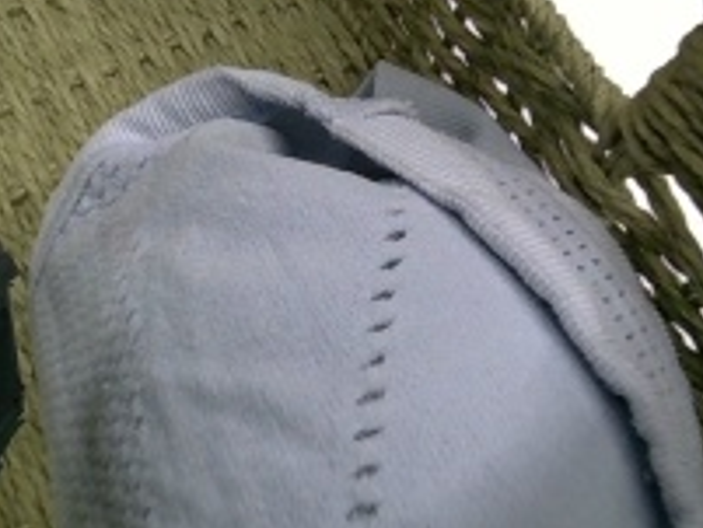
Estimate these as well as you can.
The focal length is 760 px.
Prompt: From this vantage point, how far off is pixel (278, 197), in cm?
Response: Roughly 9.2 centimetres.

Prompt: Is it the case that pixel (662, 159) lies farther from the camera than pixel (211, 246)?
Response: Yep.

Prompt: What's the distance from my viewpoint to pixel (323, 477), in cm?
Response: Roughly 9.0 centimetres.

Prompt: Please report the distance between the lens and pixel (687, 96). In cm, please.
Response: Roughly 11.2 centimetres.

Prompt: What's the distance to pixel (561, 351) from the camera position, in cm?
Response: Roughly 9.0 centimetres.

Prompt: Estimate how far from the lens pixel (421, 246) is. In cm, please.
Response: Roughly 8.9 centimetres.

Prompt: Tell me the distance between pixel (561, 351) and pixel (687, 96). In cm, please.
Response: Roughly 4.8 centimetres.

